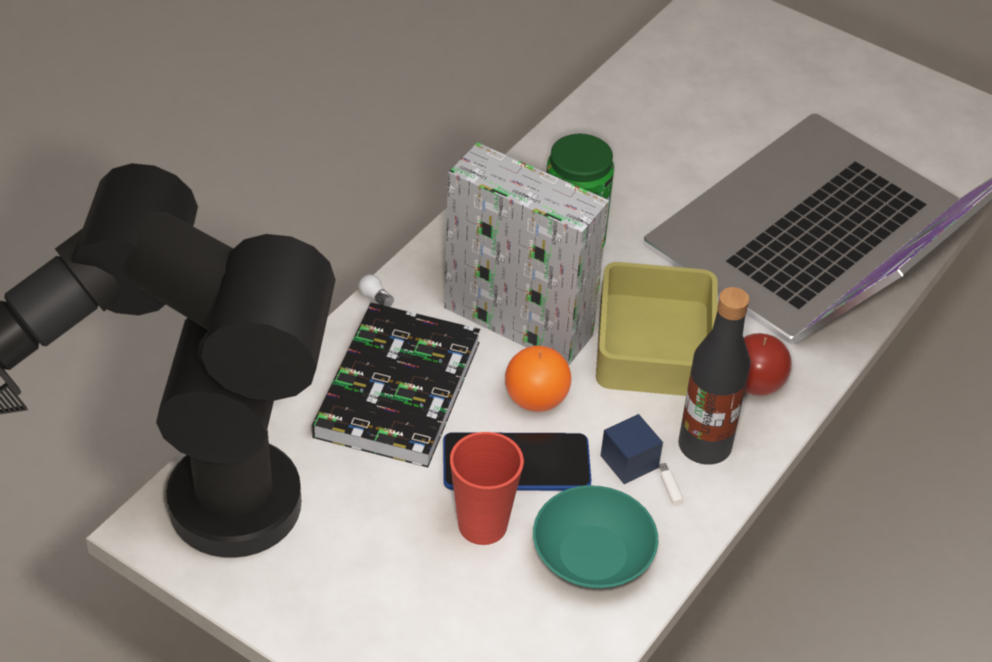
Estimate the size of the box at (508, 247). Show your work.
Physical span ≈ 18.5 cm
Endpoints: (446, 220), (598, 287)
Apparent span = √((598 - 446)² + (287 - 220)²) = 166 px
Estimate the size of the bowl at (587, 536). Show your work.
Physical span ≈ 13.0 cm
Endpoints: (532, 536), (658, 536)
Apparent span = 658 - 532 = 126 px
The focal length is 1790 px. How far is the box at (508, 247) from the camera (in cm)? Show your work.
Distance = focal length · physical span / apparent span = 1790 · 18.5 / 166 = 199.5 cm
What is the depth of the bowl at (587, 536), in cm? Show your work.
Distance = focal length · physical span / apparent span = 1790 · 13.0 / 126 = 184.7 cm
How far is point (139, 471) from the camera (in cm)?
285.3
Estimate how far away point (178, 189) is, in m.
1.837
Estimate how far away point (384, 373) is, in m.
1.999
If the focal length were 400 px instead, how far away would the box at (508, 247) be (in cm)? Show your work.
Distance = focal length · physical span / apparent span = 400 · 18.5 / 166 = 44.6 cm
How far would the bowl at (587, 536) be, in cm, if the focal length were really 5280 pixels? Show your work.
Distance = focal length · physical span / apparent span = 5280 · 13.0 / 126 = 544.8 cm
